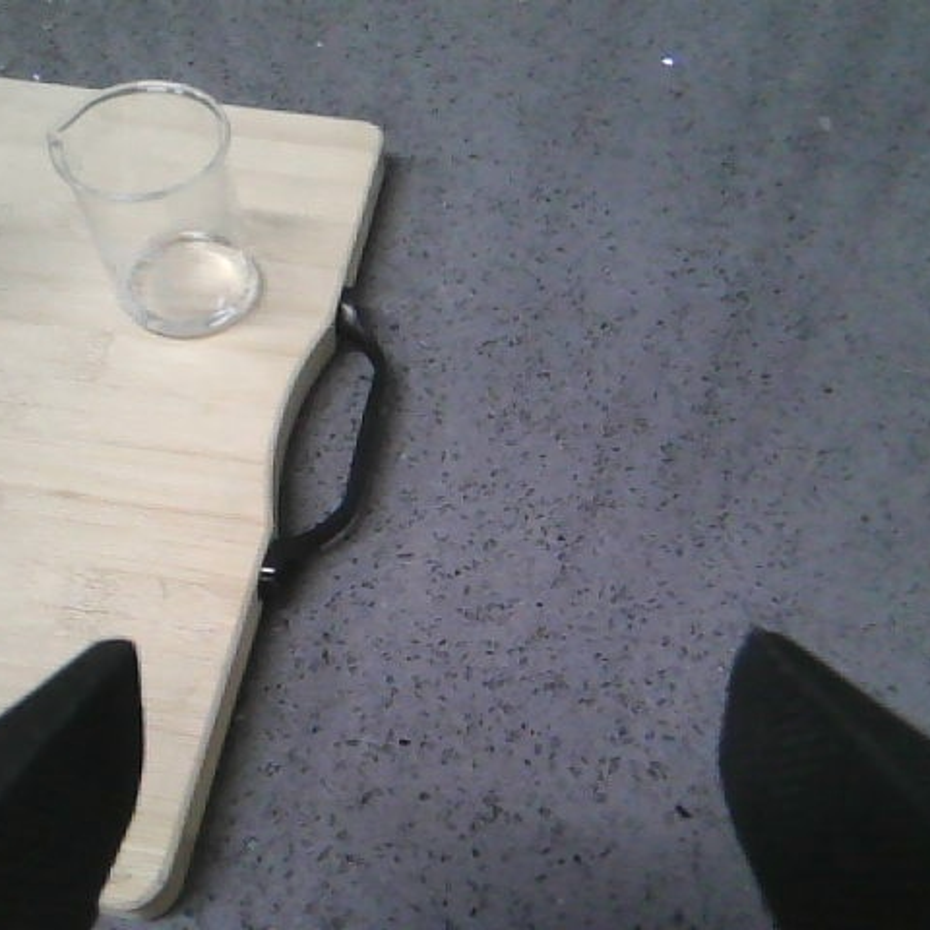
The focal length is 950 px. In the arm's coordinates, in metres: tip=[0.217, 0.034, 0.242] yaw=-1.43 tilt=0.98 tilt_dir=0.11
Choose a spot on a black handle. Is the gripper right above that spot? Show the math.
Black handle: pixel (289, 551)
Where the gripper would land: (436, 907)
Error right in the image ~ -0.039 m
Error up in the image ~ 0.087 m
Image right, in the arm's axes = (cos(yaw), sin(yaw)) = (cos(-1.43), sin(-1.43)) = (0.140, -0.990)
Image up, in the arm's axes = (-sin(yaw), cos(yaw)) = (0.990, 0.140)
Move = error right * image right + error up * image up = -0.039 * (0.140, -0.990) + 0.087 * (0.990, 0.140) = (0.081, 0.051) m
New position = tip + move = (0.217, 0.034) + (0.081, 0.051) = (0.298, 0.085) m
Distance to move = sqrt(0.081**2 + 0.051**2) = 0.096 m
Lined up (within 0.02 m)? 0.096 >= 0.02, so no
